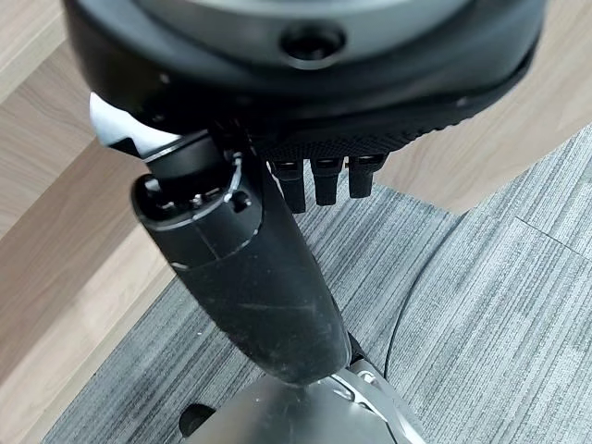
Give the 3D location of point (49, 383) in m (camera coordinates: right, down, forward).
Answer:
(-0.460, 0.285, 0.515)

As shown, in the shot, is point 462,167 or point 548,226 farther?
point 548,226

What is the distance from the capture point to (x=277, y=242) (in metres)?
0.079

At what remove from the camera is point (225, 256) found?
0.237ft

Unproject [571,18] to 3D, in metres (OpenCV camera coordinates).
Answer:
(0.193, -0.149, 0.188)

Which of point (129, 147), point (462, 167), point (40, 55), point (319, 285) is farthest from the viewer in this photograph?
point (462, 167)

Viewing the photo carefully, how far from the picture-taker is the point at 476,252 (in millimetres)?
558

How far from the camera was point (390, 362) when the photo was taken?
0.523 meters

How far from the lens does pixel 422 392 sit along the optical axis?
507 millimetres

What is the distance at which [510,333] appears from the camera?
20.35 inches

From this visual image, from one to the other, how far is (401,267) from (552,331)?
287mm

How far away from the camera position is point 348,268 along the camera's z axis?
0.573 meters

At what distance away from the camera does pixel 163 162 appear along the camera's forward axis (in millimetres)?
61

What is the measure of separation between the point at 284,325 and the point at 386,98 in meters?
0.073

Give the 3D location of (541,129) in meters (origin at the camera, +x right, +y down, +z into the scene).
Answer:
(0.254, -0.104, 0.287)

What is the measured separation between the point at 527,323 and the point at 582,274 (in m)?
0.147

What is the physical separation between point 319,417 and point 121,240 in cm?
55.2

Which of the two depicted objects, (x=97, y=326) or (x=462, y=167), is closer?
(x=462, y=167)

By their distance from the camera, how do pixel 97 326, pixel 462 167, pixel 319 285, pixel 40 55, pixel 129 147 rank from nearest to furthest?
1. pixel 129 147
2. pixel 319 285
3. pixel 40 55
4. pixel 462 167
5. pixel 97 326

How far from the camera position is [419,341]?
1.731 ft

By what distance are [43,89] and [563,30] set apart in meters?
0.619

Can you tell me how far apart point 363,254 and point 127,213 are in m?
0.497

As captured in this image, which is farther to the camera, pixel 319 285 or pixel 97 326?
pixel 97 326
